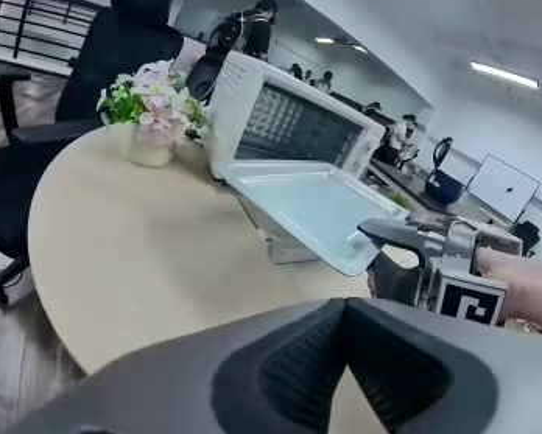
**camera to point (134, 161) distance pls
(Unit: feet)**
Estimated at 1.5 feet.

**What is the direct line distance between point (506, 199) and point (449, 17)? (Unit: feet)**
Somewhere around 11.3 feet.

**Estimate the distance that separates point (480, 109) and point (531, 150). (Unit: feet)**
Straight line: 4.6 feet.

**Figure out whether point (480, 109) or point (259, 136) is nearer the camera.**
Point (259, 136) sits closer.

**Point (464, 346) or point (531, 150): which one is nearer the camera?**
Point (464, 346).

